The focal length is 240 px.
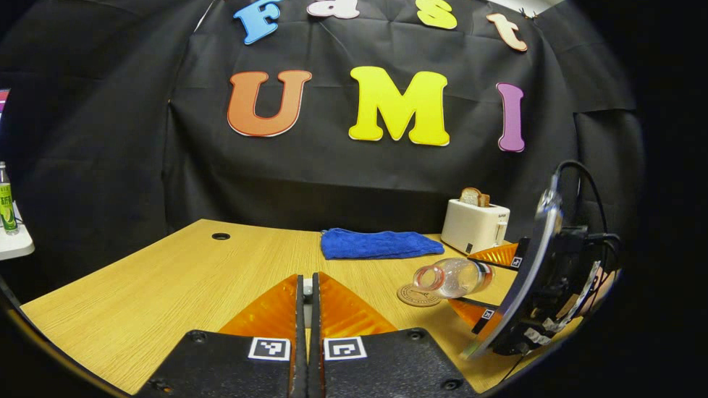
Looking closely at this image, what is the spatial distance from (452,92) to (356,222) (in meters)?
0.591

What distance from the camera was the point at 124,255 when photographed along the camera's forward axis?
0.425 meters

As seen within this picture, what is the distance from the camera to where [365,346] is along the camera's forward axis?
0.071m

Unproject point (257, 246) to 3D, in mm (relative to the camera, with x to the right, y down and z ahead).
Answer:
(-226, 135, 504)

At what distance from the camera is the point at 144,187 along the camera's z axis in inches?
19.71

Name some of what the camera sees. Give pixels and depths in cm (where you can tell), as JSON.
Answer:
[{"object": "light wooden table", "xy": [168, 284], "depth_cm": 25.6}, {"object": "round cork coaster", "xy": [417, 295]}]

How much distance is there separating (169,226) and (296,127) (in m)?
0.597

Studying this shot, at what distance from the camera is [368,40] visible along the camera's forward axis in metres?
0.631

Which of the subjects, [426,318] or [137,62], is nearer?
[426,318]

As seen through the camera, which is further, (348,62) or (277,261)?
(348,62)

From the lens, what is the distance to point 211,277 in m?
0.325

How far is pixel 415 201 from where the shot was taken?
0.694m

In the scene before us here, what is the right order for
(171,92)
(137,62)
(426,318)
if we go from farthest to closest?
(171,92), (137,62), (426,318)

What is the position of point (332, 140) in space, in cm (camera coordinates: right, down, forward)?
(-6.0, -19.8, 65.7)

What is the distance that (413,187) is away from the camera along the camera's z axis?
26.90 inches

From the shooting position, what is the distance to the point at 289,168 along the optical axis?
64.7cm

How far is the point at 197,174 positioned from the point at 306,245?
1.546ft

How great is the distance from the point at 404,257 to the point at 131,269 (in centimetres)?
59.8
